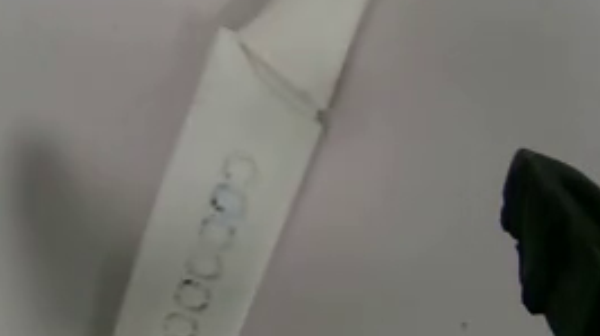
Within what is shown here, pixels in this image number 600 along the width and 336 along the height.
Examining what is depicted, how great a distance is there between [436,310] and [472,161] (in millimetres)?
31

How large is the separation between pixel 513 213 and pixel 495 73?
36mm

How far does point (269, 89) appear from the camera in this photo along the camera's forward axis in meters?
0.132

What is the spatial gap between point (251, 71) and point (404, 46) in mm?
33

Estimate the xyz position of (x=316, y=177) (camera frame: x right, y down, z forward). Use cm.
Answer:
(0.3, 0.2, 14.6)

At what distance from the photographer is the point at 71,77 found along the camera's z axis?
5.20 inches

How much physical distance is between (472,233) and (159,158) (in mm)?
65

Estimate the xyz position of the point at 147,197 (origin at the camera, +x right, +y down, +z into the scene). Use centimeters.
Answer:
(-2.9, 0.6, 13.8)

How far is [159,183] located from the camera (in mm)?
138

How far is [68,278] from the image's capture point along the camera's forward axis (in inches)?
5.37

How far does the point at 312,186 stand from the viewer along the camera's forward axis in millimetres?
146

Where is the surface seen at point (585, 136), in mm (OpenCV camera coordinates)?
(56, -6, 159)

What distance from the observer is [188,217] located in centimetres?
13.3

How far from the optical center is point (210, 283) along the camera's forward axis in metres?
0.135

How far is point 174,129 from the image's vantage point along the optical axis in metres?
0.138

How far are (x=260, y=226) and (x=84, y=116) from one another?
0.039 m

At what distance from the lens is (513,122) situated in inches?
6.09

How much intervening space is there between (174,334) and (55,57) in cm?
5.6
